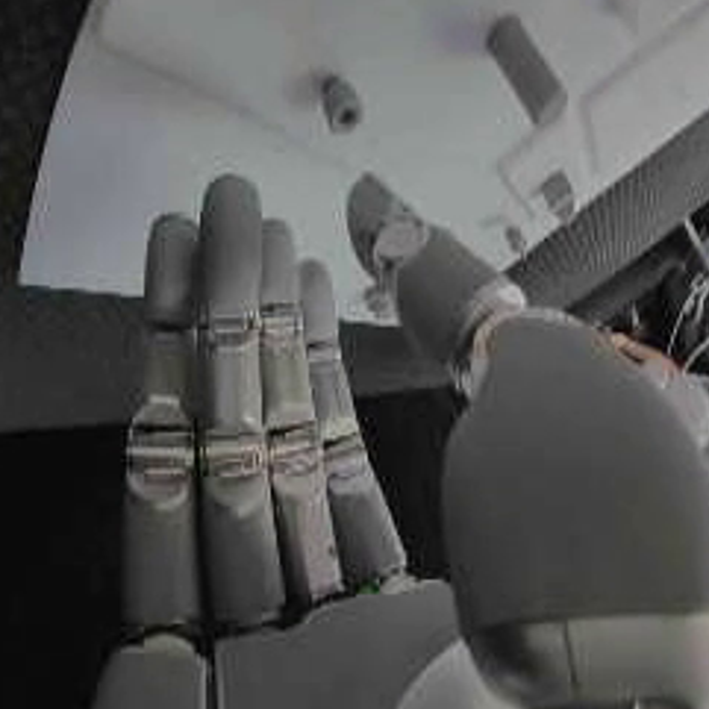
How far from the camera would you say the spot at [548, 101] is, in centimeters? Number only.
11.9

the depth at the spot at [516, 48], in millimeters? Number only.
125

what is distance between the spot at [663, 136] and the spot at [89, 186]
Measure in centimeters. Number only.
42.4

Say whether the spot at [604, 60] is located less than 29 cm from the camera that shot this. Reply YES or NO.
YES

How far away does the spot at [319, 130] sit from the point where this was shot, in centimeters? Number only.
15.3

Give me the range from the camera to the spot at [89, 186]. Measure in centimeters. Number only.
12.7

